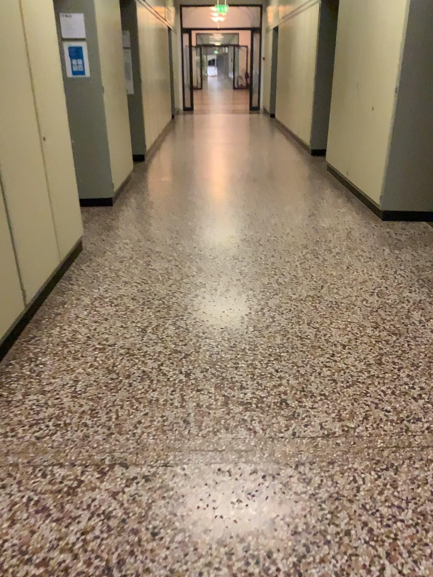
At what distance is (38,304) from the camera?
2.89 meters

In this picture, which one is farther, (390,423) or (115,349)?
(115,349)

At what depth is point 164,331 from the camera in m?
2.66

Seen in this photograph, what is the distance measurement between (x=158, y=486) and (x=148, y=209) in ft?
11.3

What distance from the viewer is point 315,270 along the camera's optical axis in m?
3.40

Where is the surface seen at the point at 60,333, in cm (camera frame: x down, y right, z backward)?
(28, -85, -262)

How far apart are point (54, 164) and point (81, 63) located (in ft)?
6.49

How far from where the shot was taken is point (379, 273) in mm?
3363

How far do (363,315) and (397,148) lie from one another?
6.82 ft

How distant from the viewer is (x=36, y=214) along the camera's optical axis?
280 centimetres

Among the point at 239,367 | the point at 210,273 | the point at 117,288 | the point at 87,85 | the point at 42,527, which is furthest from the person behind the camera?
the point at 87,85

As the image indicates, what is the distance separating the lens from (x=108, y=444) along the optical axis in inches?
73.5

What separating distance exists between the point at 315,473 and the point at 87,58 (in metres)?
4.30

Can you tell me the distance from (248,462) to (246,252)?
7.03 feet

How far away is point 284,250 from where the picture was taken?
3760 millimetres

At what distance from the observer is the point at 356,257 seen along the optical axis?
11.9 feet

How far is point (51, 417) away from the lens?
2.01 m

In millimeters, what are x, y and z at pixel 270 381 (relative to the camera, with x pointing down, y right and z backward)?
(465, 259, -2248)

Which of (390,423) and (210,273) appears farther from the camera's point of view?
(210,273)

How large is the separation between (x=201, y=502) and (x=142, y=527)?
0.69 feet

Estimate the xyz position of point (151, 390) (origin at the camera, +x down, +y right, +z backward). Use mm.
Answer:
(493, -295, -2184)

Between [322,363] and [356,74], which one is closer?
[322,363]

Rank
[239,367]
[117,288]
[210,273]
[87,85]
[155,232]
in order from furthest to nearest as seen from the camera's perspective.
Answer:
[87,85] > [155,232] > [210,273] > [117,288] > [239,367]
